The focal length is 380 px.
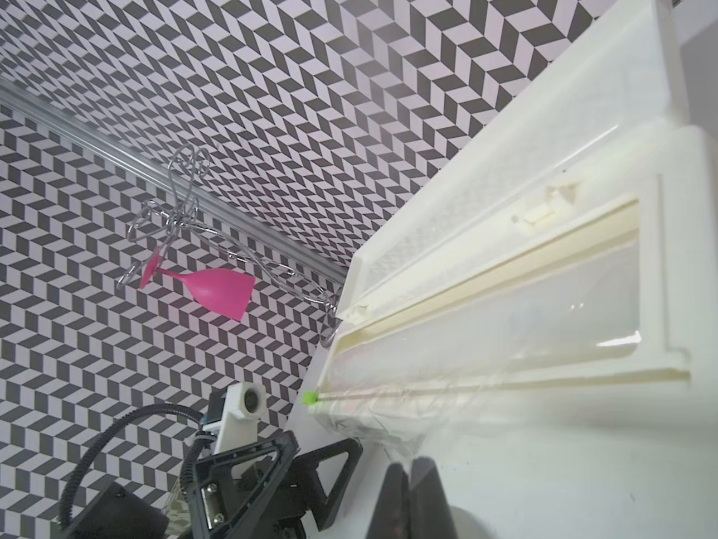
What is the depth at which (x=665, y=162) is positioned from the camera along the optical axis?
11.7 centimetres

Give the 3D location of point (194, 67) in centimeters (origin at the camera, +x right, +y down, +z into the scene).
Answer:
(-22.6, -26.1, 51.3)

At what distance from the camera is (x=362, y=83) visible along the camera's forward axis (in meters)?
0.45

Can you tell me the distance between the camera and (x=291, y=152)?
2.009 feet

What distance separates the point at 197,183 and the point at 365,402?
67.5 cm

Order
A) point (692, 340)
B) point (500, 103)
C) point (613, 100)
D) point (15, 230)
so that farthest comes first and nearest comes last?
point (15, 230), point (500, 103), point (613, 100), point (692, 340)

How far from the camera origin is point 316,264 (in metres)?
0.90

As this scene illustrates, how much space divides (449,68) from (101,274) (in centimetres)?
69.7

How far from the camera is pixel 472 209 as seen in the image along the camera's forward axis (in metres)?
0.23

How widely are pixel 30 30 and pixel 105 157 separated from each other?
24.1 centimetres

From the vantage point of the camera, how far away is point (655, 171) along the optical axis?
119 millimetres

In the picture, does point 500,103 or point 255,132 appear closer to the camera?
point 500,103

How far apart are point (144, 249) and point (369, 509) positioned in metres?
0.67

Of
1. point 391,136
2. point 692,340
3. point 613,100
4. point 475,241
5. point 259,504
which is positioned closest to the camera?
point 692,340

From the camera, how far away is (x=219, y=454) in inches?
12.08

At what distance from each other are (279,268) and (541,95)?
0.73 m

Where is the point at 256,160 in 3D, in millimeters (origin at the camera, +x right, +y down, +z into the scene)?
(-181, -181, 665)

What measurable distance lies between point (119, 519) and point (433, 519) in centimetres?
35.7

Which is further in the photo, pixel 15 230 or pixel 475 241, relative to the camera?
pixel 15 230

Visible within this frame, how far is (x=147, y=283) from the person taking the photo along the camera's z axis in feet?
2.48

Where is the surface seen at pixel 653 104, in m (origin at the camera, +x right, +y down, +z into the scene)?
(0.104, -0.054, 0.126)

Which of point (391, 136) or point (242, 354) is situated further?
point (242, 354)

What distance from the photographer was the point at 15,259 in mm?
662
